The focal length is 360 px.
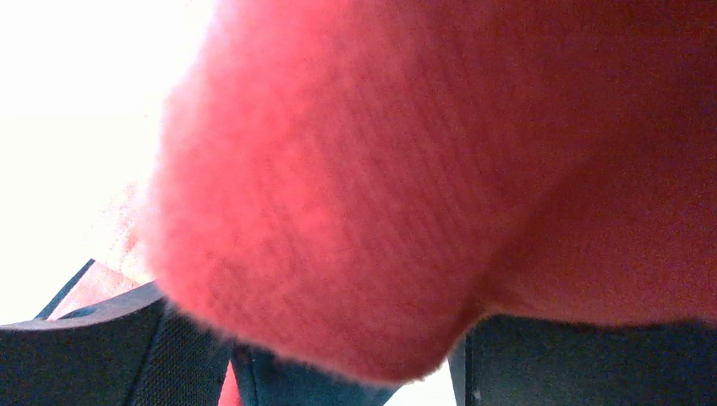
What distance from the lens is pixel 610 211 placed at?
0.054 metres

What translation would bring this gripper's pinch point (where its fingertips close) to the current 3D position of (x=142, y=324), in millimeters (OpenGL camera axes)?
(-38, -6, 75)

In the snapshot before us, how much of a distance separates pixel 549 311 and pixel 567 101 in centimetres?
3.6

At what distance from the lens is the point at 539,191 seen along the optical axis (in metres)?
0.055

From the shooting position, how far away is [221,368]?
114 mm

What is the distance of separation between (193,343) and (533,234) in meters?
0.088

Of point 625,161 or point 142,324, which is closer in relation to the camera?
point 625,161

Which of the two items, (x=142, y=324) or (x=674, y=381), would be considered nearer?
(x=674, y=381)

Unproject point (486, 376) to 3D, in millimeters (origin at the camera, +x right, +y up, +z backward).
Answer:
(32, -42, -87)

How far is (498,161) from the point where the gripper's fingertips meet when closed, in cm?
10.3

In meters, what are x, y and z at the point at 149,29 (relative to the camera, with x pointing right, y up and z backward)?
(-0.138, 0.115, -0.241)

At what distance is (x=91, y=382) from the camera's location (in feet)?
0.200

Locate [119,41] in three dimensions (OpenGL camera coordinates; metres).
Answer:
(-0.153, 0.104, -0.233)

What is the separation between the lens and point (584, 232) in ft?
0.181

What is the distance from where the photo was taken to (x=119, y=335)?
6.7cm

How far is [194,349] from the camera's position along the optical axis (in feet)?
0.322

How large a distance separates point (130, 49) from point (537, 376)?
277mm

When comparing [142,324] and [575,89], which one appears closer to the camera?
[575,89]

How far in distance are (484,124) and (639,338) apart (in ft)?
0.114

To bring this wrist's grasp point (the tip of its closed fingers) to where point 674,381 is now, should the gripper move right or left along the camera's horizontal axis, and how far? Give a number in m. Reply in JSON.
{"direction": "right", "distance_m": 0.042}

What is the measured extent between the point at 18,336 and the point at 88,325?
1.5 centimetres

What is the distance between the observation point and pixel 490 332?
8.3 cm

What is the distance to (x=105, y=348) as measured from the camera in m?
0.063
